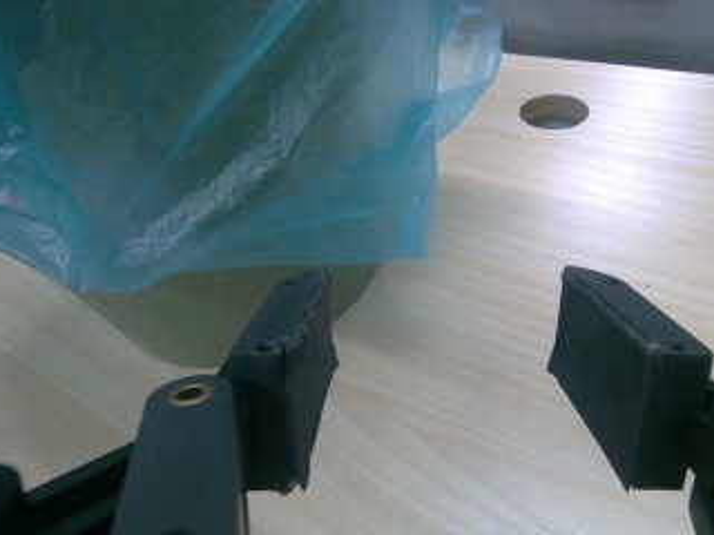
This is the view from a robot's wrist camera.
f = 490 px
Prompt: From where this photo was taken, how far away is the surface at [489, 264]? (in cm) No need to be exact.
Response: About 26 cm from the camera.

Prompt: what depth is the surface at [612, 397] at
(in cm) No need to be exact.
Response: Looks like 8 cm.

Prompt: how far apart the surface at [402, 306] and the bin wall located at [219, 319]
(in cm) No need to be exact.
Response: About 9 cm apart.

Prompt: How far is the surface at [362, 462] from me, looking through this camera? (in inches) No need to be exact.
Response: 8 in or so.

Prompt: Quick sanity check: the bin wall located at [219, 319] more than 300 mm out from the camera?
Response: no

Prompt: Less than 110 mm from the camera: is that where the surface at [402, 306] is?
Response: no

